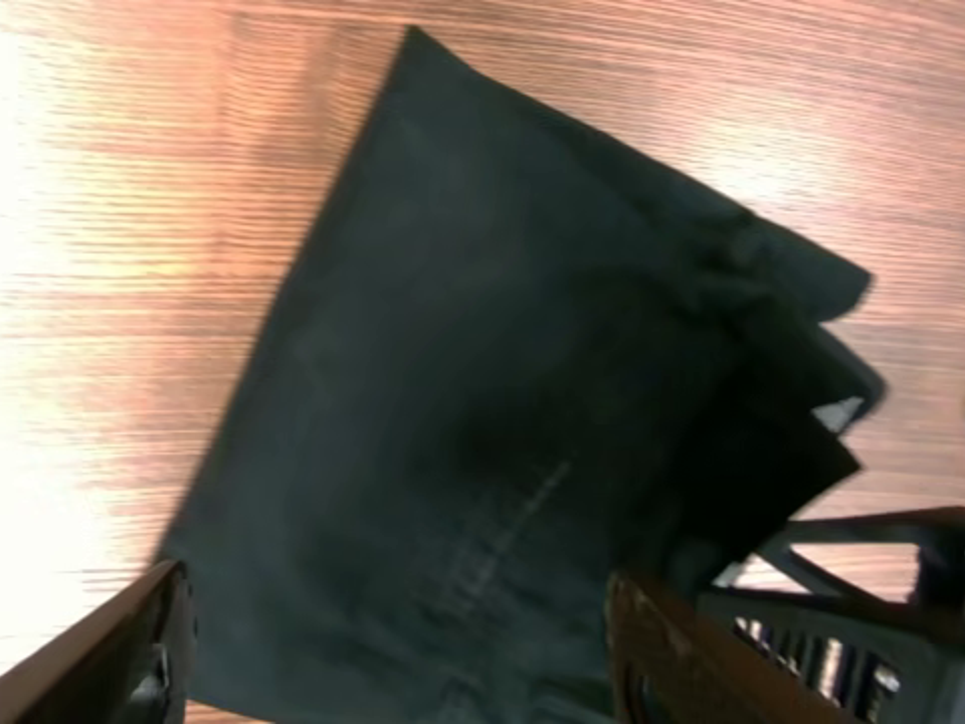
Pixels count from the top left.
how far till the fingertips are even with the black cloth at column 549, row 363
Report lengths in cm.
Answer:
Roughly 19 centimeters ahead of the tips.
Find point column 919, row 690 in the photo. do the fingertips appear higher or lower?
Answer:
In the photo, the fingertips appear higher than point column 919, row 690.
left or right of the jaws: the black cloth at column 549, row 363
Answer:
Right, no doubt.
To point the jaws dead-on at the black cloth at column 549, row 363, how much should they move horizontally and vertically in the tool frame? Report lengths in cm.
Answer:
It's 6 centimeters right and 6 centimeters down.
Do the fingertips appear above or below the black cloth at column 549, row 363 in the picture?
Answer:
The fingertips appear below the black cloth at column 549, row 363 in the picture.
